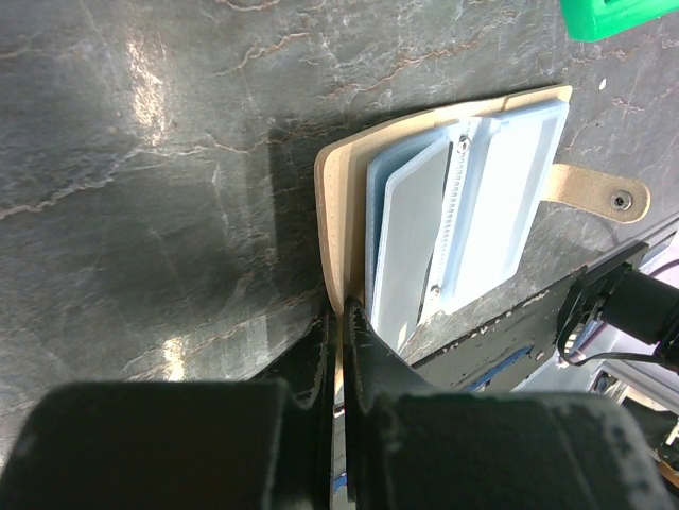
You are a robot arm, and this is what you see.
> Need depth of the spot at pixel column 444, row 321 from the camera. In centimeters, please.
23.2
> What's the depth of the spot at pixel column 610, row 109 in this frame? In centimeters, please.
25.1
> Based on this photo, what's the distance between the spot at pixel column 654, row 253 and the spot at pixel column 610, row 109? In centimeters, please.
42.0
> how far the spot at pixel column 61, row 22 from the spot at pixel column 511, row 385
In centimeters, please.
40.0
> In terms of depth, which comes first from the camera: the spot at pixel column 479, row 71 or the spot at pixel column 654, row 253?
spot at pixel column 479, row 71
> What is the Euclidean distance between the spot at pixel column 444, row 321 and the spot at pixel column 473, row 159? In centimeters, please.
10.2
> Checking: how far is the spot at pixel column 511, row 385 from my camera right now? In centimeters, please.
37.9
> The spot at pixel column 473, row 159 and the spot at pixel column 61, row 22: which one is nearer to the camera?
spot at pixel column 61, row 22
